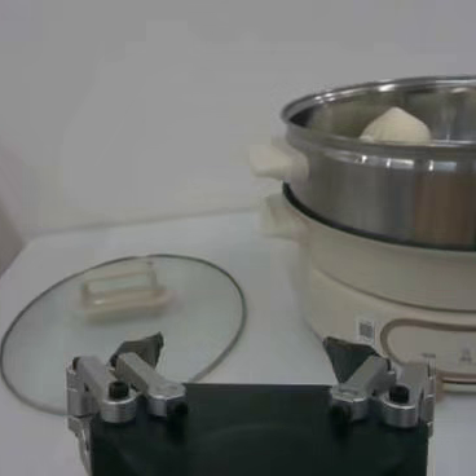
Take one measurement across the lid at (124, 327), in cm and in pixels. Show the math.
Actual size ≈ 27.6 cm
Opposite edges: (0, 359), (242, 298)
Size in pixels = √((242 − 0)² + (359 − 298)²) = 250 px
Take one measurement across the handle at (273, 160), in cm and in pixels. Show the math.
Actual size ≈ 5.0 cm
Opposite edges: (248, 160), (307, 160)
Size in pixels = 307 − 248 = 59 px
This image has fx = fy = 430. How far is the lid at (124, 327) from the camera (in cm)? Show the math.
Depth = focal length × actual size / size in pixels = 430 × 27.6 / 250 = 47.5 cm
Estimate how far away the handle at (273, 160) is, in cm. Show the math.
Depth = focal length × actual size / size in pixels = 430 × 5.0 / 59 = 36.4 cm
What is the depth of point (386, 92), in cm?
48.2
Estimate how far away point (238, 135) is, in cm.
68.5
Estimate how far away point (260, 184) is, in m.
0.727
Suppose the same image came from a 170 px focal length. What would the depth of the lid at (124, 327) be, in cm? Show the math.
Depth = focal length × actual size / size in pixels = 170 × 27.6 / 250 = 18.8 cm
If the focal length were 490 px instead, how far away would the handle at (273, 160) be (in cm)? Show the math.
Depth = focal length × actual size / size in pixels = 490 × 5.0 / 59 = 41.5 cm
